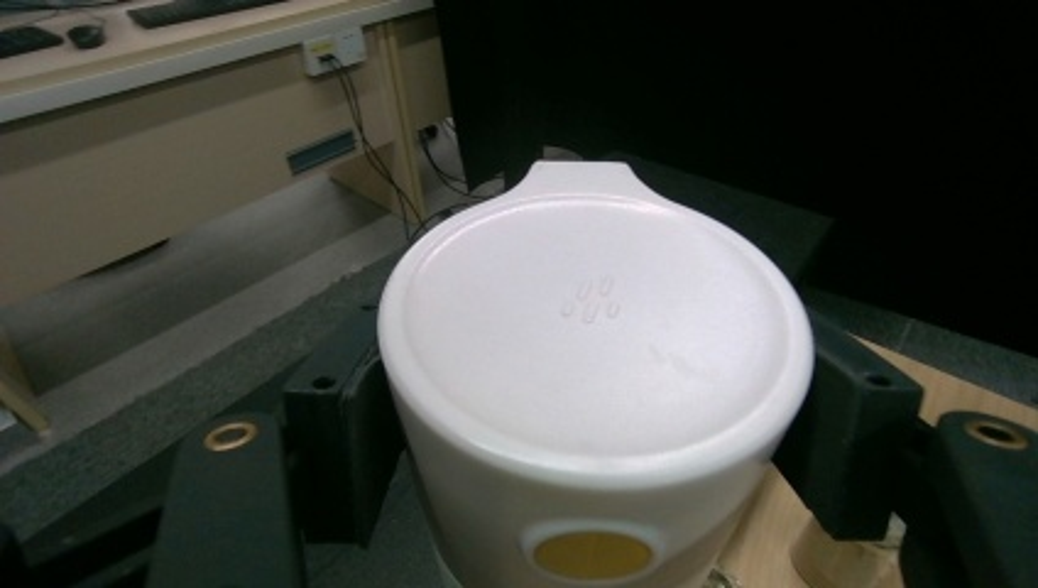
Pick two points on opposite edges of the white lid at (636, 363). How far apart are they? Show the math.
True size ≈ 5.9 cm
Edges: (427, 235), (769, 445)
Size in the image = √((769 − 427)² + (445 − 235)²) = 401 px
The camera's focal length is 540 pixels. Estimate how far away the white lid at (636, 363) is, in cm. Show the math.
Depth = focal length × true size ÷ size in the image = 540 × 5.9 ÷ 401 = 7.9 cm
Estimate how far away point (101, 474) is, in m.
1.241
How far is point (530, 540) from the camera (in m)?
0.069
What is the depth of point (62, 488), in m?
1.215
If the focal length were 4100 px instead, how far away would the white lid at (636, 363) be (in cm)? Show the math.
Depth = focal length × true size ÷ size in the image = 4100 × 5.9 ÷ 401 = 60.3 cm
